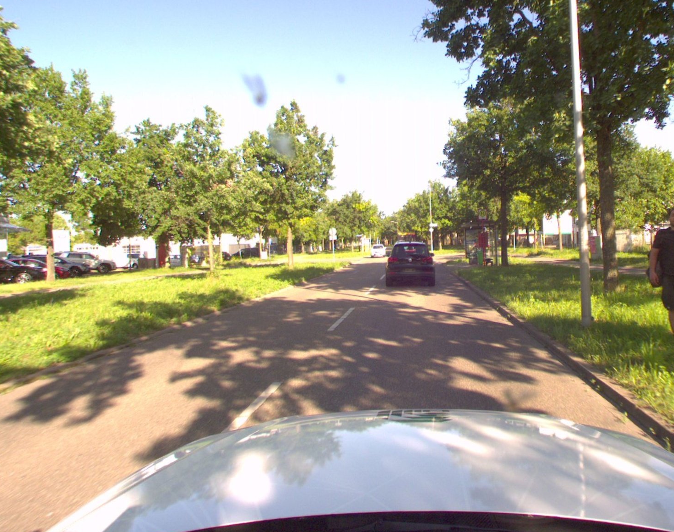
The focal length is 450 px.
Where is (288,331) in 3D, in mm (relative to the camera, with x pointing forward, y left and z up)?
(8533, 821, -1178)

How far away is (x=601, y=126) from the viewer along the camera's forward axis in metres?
9.15

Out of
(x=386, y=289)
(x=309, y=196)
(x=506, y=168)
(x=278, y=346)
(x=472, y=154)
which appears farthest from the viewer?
(x=309, y=196)

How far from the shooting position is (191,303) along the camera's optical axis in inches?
513

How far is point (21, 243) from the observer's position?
251ft

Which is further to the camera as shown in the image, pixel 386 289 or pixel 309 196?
pixel 309 196

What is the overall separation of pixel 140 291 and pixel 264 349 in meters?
12.0

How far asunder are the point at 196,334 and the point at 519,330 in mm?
6044

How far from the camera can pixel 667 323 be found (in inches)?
210

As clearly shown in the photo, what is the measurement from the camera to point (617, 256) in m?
9.45

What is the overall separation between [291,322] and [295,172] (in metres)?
19.6

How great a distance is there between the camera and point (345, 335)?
7800 mm

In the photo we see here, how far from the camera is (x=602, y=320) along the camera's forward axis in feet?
20.8

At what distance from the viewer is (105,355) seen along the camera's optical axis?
26.4ft

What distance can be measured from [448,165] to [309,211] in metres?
12.0

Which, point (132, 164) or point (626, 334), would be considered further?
point (132, 164)

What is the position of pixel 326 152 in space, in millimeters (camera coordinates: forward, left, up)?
(30666, 519, 7689)

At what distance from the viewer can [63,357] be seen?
7446 mm

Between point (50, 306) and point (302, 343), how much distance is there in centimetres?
960

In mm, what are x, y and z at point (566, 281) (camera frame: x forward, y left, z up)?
(12144, -6723, -469)

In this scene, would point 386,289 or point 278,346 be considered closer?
point 278,346

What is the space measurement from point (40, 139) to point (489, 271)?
16.1 meters

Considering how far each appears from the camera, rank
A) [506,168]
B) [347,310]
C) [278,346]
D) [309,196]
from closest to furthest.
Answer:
[278,346] → [347,310] → [506,168] → [309,196]
